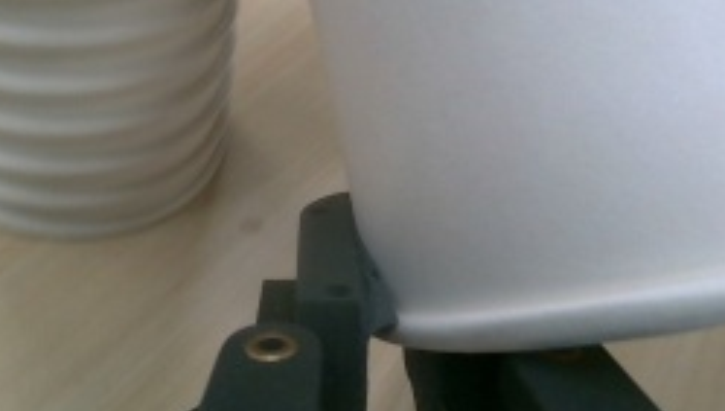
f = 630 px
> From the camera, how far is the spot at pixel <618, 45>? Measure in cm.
Maybe 6cm.
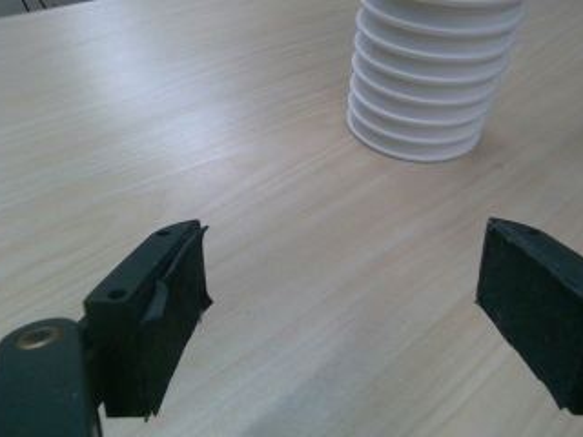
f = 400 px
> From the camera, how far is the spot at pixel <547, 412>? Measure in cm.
Maybe 14cm.
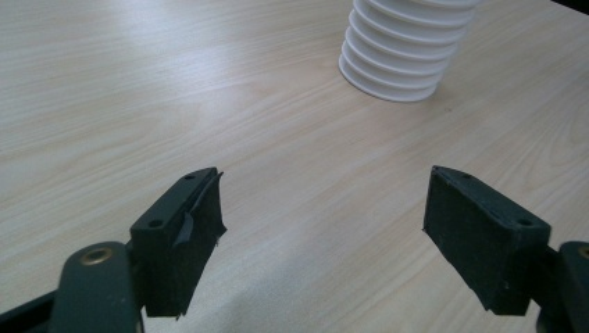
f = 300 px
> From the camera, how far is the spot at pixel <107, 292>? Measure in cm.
Maybe 5cm.
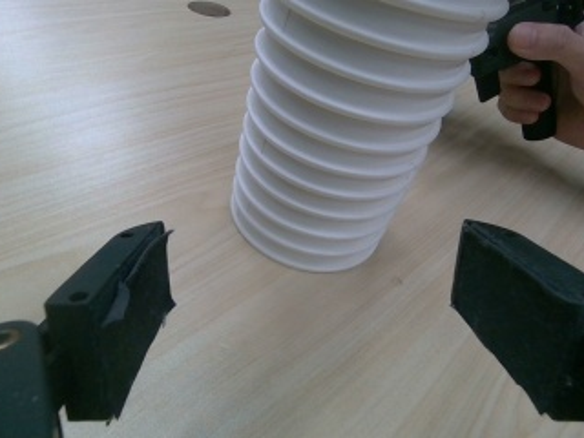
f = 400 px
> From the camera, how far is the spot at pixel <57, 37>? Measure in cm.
Maybe 32cm.
